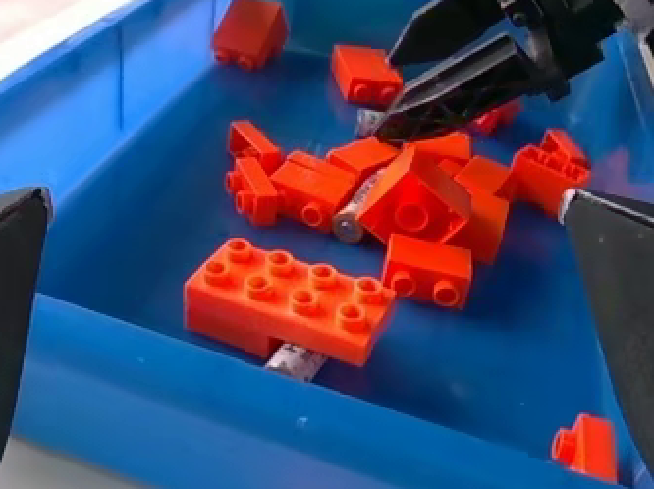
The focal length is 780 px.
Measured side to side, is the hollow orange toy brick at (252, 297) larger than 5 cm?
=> No
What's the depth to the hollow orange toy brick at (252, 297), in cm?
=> It's about 23.5 cm away.
